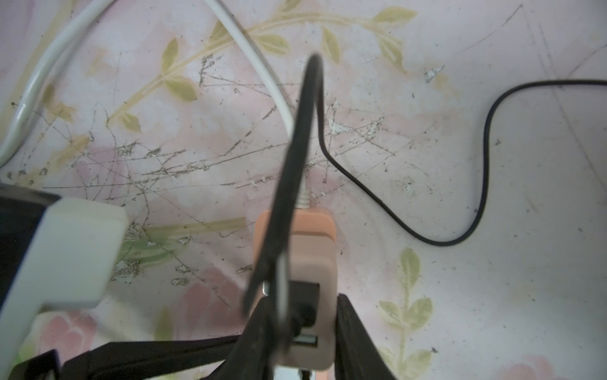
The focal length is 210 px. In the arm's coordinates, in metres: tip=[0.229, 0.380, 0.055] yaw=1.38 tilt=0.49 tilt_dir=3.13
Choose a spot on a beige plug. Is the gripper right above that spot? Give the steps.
Beige plug: pixel (310, 263)
Spot straight below the gripper: (301, 307)
Gap right in the picture ≈ 0.005 m
Gap up in the picture ≈ 0.022 m
Picture right, in the arm's axes = (cos(yaw), sin(yaw)) = (cos(1.38), sin(1.38)) = (0.190, 0.982)
Picture up, in the arm's axes = (-sin(yaw), cos(yaw)) = (-0.982, 0.190)
Move = gap right × picture right + gap up × picture up = 0.005 × (0.190, 0.982) + 0.022 × (-0.982, 0.190) = (-0.021, 0.009) m
Goal = tip + move = (0.229, 0.380) + (-0.021, 0.009) = (0.208, 0.389) m
Length of the move = √((-0.021)² + 0.009²) = 0.023 m
Lined up (within 0.02 m)? 0.023 ≥ 0.02, so no
